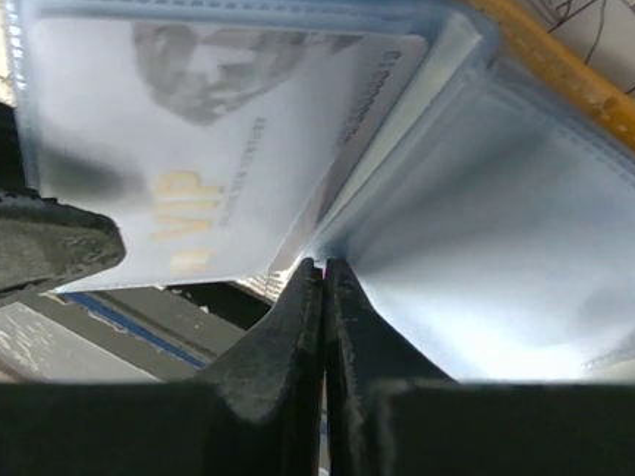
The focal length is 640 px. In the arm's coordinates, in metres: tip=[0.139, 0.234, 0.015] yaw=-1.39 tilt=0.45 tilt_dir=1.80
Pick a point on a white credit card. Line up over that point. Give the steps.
White credit card: pixel (207, 120)
Spot straight below the gripper: (345, 235)
Offset right in the picture ≈ -0.012 m
Offset up in the picture ≈ 0.058 m
Picture right, in the arm's axes = (cos(yaw), sin(yaw)) = (cos(-1.39), sin(-1.39)) = (0.180, -0.984)
Picture up, in the arm's axes = (-sin(yaw), cos(yaw)) = (0.984, 0.180)
Move = offset right · picture right + offset up · picture up = -0.012 · (0.180, -0.984) + 0.058 · (0.984, 0.180) = (0.055, 0.022) m
New position = tip + move = (0.139, 0.234) + (0.055, 0.022) = (0.194, 0.256) m
Distance to move = √(0.055² + 0.022²) = 0.059 m
Lined up to begin with (within 0.02 m)? 0.059 ≥ 0.02, so no
